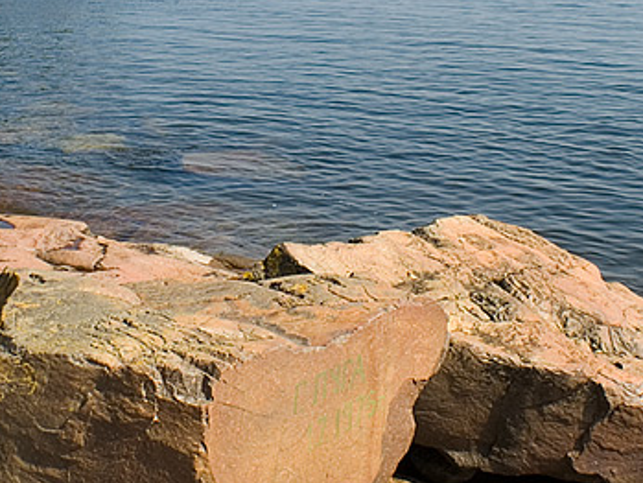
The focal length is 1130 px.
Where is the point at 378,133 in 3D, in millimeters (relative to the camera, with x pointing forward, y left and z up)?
(23642, -1189, 2266)

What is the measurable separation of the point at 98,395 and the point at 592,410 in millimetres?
4437

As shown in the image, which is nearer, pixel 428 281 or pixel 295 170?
pixel 428 281

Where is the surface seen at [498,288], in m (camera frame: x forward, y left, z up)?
(10.84, -1.66, -0.43)

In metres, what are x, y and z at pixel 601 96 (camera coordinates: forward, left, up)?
(27.47, -6.76, 3.52)

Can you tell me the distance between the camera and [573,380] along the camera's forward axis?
937cm

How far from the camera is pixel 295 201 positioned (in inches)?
744

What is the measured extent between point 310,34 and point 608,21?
11.2 m

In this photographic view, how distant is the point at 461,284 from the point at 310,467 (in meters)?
3.74

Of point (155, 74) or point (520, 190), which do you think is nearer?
point (520, 190)

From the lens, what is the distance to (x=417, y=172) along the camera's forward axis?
20907 millimetres

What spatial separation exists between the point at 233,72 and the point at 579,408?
21.7 metres

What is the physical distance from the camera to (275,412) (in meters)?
6.98

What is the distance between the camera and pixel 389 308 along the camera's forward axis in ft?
26.9

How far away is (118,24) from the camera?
38068mm

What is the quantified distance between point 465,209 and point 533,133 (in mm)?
5690

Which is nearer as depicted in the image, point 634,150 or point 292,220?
point 292,220

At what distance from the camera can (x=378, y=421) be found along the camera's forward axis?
8.14 metres

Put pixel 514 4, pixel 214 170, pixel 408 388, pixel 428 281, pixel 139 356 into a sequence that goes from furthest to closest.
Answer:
pixel 514 4
pixel 214 170
pixel 428 281
pixel 408 388
pixel 139 356

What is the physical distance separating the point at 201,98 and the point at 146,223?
9.72m

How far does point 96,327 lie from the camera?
710 cm

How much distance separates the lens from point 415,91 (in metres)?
27.8

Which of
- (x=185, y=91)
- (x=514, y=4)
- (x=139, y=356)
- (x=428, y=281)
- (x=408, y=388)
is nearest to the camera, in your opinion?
(x=139, y=356)
